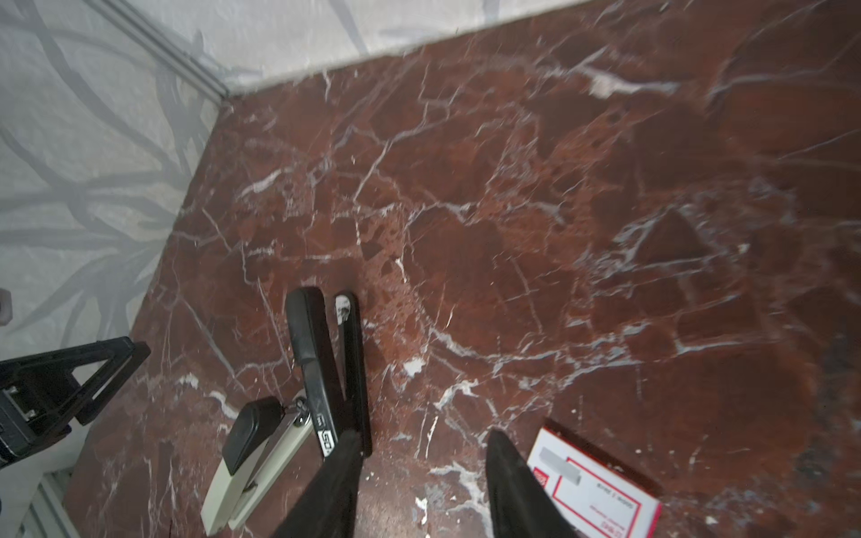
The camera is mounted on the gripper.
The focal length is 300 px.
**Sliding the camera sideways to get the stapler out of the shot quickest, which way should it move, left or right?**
Right

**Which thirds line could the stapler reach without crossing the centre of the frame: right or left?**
Left

